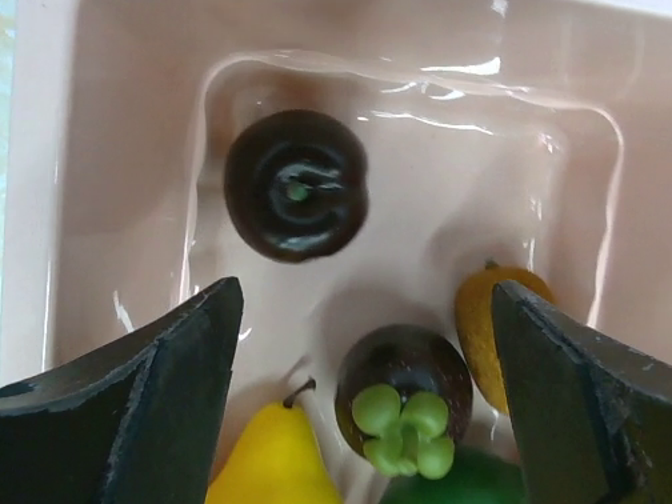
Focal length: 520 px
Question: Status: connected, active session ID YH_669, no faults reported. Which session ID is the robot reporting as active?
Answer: The active session ID is YH_669.

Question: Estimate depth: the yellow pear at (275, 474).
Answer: Around 23.5 centimetres

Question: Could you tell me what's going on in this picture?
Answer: The camera looks down into a pale pinkish bin holding several shiny pieces of fruit that may be toys. There are two dark round ones, a yellow pear, an orange-brown one with a short stem, and part of something dark green at the bottom. Two black gripper fingers reach in from the lower left and right.

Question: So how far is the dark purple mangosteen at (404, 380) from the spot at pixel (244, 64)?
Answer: Around 15.8 centimetres

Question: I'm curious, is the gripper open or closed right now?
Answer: The gripper is open.

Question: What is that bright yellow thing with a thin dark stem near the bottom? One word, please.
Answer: Pear

